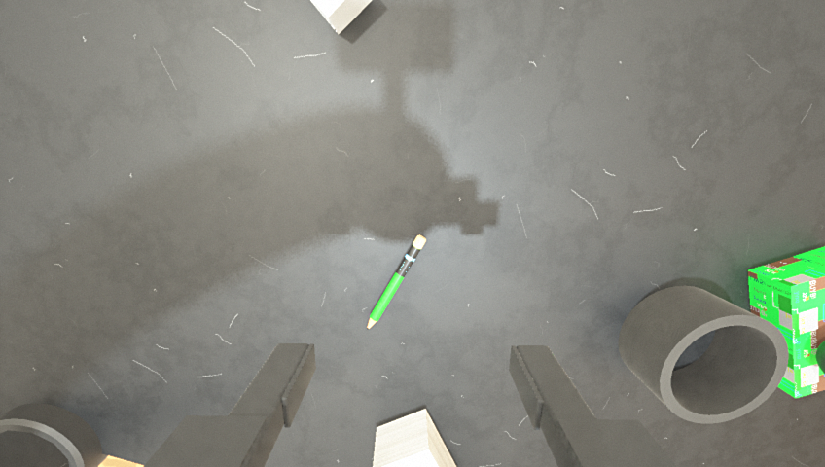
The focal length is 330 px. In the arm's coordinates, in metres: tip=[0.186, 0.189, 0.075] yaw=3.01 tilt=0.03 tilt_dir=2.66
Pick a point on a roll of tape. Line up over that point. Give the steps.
Roll of tape: at (719, 371)
Where the gripper would land: (409, 258)
Error right in the image ≈ 0.258 m
Error up in the image ≈ -0.095 m
Image right, in the arm's axes = (cos(yaw), sin(yaw)) = (cos(3.01), sin(3.01)) = (-0.991, 0.131)
Image up, in the arm's axes = (-sin(yaw), cos(yaw)) = (-0.131, -0.991)
Move = error right * image right + error up * image up = 0.258 * (-0.991, 0.131) + (-0.095) * (-0.131, -0.991) = (-0.243, 0.128) m
Goal = tip + move = (0.186, 0.189) + (-0.243, 0.128) = (-0.057, 0.317) m
Length of the move = sqrt((-0.243)^2 + 0.128^2) = 0.275 m
Lined up already (within 0.02 m)? 0.275 >= 0.02, so no
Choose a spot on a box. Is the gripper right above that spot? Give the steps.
Box: at (795, 313)
Where the gripper would land: (409, 258)
Error right in the image ≈ 0.286 m
Error up in the image ≈ -0.034 m
Image right, in the arm's axes = (cos(yaw), sin(yaw)) = (cos(3.01), sin(3.01)) = (-0.991, 0.131)
Image up, in the arm's axes = (-sin(yaw), cos(yaw)) = (-0.131, -0.991)
Move = error right * image right + error up * image up = 0.286 * (-0.991, 0.131) + (-0.034) * (-0.131, -0.991) = (-0.279, 0.071) m
Goal = tip + move = (0.186, 0.189) + (-0.279, 0.071) = (-0.093, 0.260) m
Length of the move = sqrt((-0.279)^2 + 0.071^2) = 0.288 m
Lined up (within 0.02 m)? 0.288 >= 0.02, so no
